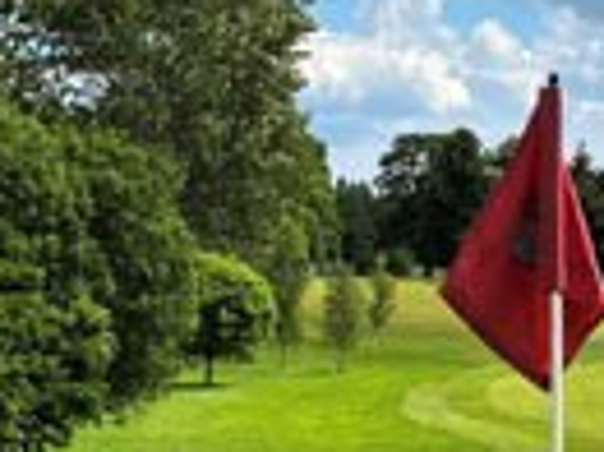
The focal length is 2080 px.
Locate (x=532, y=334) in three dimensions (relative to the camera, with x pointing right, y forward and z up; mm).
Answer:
(1084, 9666, -508)

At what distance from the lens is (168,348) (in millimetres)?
50057

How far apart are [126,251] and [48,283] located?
482 centimetres

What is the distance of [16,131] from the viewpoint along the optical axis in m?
45.0

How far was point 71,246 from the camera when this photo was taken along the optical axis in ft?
148

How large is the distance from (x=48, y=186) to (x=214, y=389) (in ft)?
120

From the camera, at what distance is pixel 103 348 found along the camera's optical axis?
44360 millimetres

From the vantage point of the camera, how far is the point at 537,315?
31.6 feet

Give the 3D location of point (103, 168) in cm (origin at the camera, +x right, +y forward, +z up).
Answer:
(-458, 4993, 135)

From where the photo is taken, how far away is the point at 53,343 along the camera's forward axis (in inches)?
1729

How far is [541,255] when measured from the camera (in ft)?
30.9

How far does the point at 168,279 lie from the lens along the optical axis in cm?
5041

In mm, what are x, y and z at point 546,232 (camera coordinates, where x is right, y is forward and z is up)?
(1110, 9342, -31)

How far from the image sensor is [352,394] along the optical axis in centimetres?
7522
